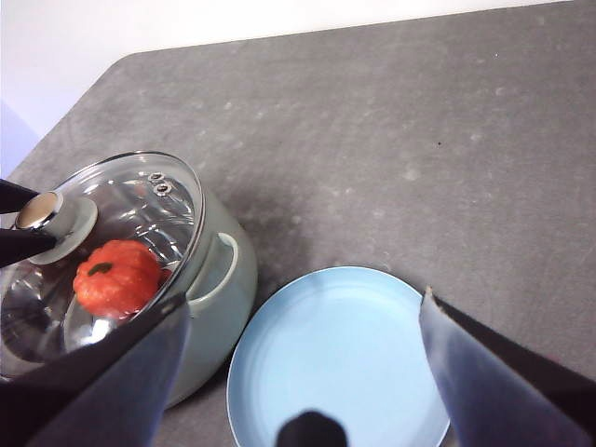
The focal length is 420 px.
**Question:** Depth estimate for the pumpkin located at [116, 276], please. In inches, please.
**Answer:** 15.5

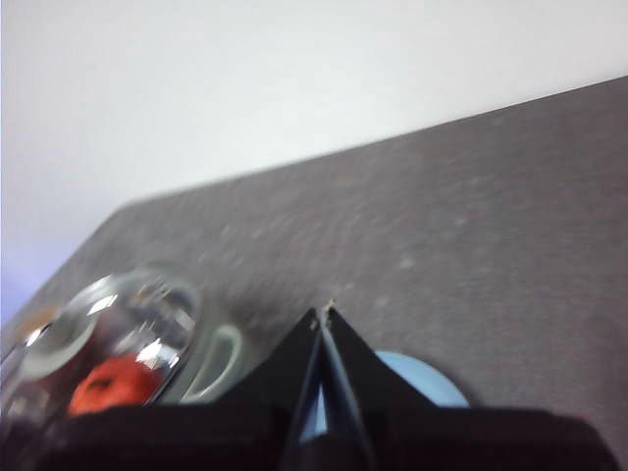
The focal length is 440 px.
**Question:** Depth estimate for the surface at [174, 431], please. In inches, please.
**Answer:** 2.1

